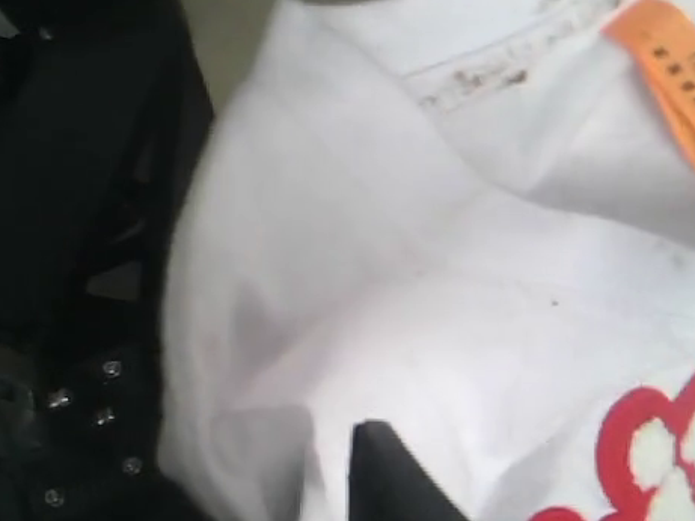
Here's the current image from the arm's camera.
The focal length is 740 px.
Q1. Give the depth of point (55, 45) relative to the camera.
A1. 0.503 metres

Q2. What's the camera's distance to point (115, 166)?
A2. 0.490 metres

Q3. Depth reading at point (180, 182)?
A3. 0.550 metres

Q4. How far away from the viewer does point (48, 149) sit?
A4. 0.496 metres

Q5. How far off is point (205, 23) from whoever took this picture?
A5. 0.497 metres

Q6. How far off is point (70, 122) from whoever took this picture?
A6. 0.495 metres

